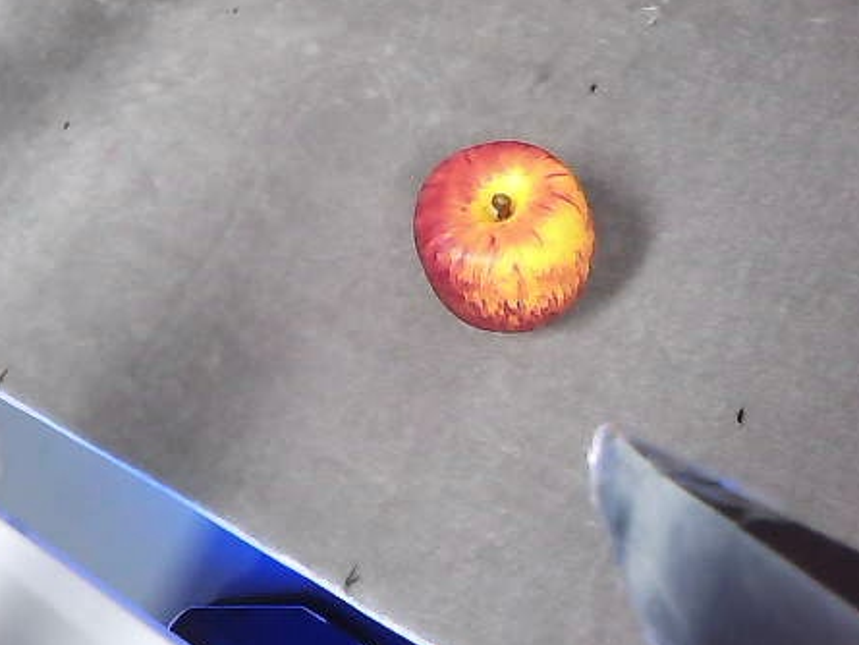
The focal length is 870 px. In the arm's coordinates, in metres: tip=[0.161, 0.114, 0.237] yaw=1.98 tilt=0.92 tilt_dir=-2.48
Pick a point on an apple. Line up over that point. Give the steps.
Apple: pixel (502, 211)
Spot straight below the gripper: (488, 641)
Error right in the image: about 0.027 m
Error up in the image: about 0.145 m
Image right, in the arm's axes = (cos(yaw), sin(yaw)) = (cos(1.98), sin(1.98)) = (-0.398, 0.917)
Image up, in the arm's axes = (-sin(yaw), cos(yaw)) = (-0.917, -0.398)
Move = error right * image right + error up * image up = 0.027 * (-0.398, 0.917) + 0.145 * (-0.917, -0.398) = (-0.144, -0.033) m
Target = tip + move = (0.161, 0.114) + (-0.144, -0.033) = (0.017, 0.081) m
Length of the move = sqrt((-0.144)^2 + (-0.033)^2) = 0.148 m
Lined up to begin with (within 0.02 m)? 0.148 >= 0.02, so no
